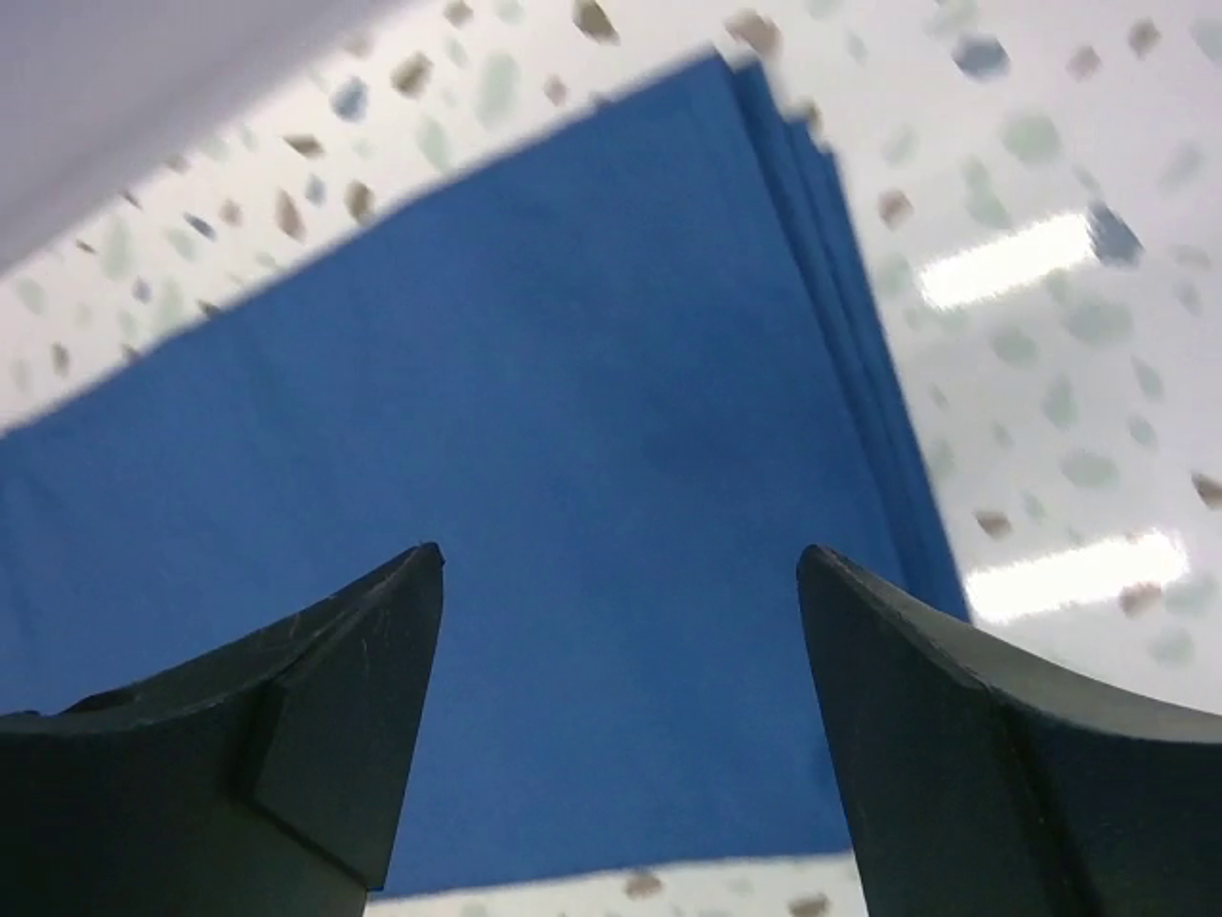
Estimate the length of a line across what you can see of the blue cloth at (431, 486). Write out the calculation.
True size ≈ 30.7 cm
Opposite edges: (358, 238), (548, 875)
Size in pixels = √((548 - 358)² + (875 - 238)²) = 665 px
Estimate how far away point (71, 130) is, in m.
0.349
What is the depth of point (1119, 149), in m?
0.239
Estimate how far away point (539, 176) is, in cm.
29.5
